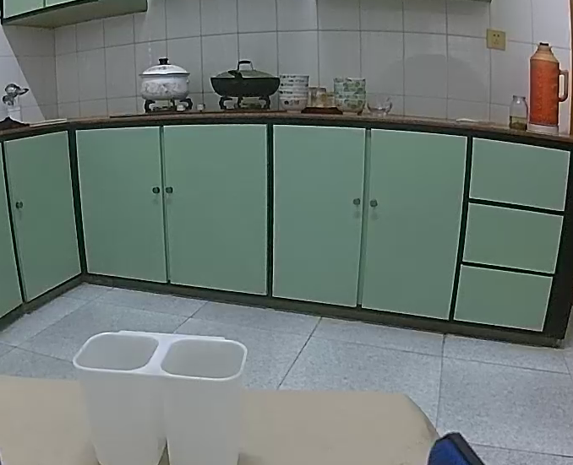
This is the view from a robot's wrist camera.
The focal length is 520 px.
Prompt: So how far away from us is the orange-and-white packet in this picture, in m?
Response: I can't answer that: there isn't an orange-and-white packet in the photo.

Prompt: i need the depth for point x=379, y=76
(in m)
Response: Approximately 2.27 m.

